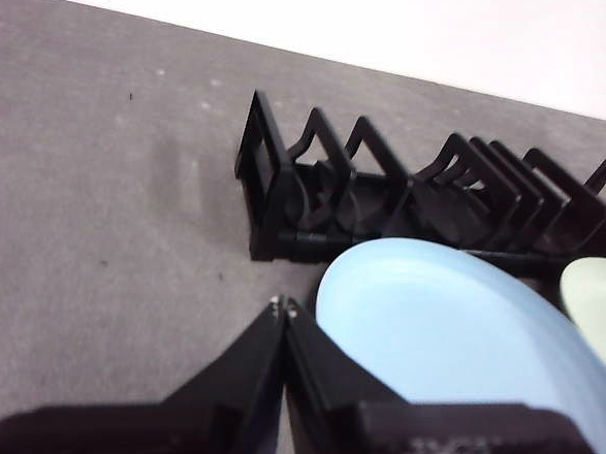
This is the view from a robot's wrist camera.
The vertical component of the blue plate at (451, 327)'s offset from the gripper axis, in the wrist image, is 11.8 cm down.
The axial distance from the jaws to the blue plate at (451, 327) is 17.2 cm.
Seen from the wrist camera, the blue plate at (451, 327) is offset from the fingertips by 12.0 cm to the right.
